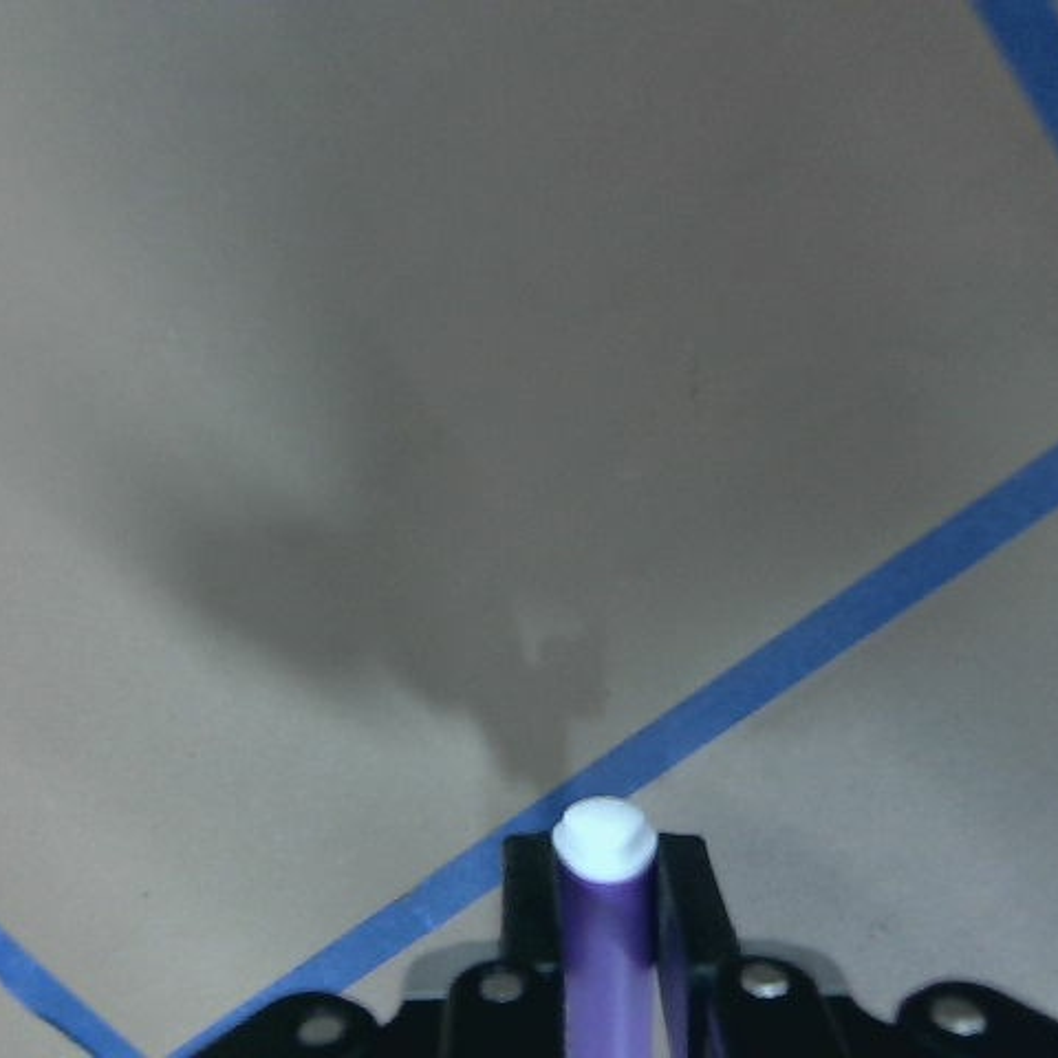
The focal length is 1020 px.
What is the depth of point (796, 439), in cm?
17.0
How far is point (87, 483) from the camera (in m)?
0.17
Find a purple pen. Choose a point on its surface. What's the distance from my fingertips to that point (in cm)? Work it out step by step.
Where the fingertips would meet: pixel (603, 899), depth ≈ 16.0 cm
Purple pen: pixel (602, 838), depth ≈ 15.0 cm
Forward = object depth - fingertip depth = 15.0 - 16.0 = -1.0 cm
Right of the fingertips ≈ -0.1 cm
Down from the fingertips ≈ -1.3 cm
Distance = sqrt(forward^2 + right^2 + down^2) = sqrt((-1.0)^2 + (-0.1)^2 + (-1.3)^2) = 1.6 cm
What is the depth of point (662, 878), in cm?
14.1
